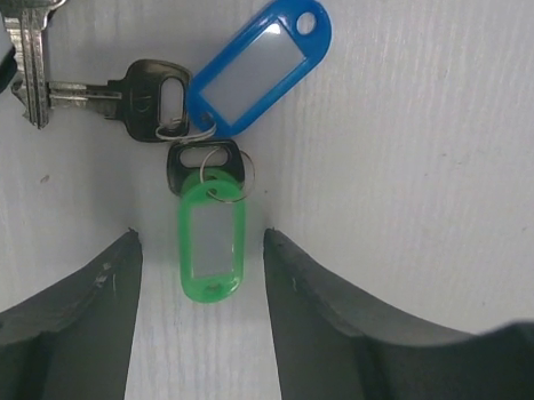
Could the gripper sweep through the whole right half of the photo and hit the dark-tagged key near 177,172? no
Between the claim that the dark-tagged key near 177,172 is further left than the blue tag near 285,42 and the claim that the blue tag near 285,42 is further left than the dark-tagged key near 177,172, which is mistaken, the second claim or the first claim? the second claim
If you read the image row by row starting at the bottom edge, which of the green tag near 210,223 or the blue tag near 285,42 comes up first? the green tag
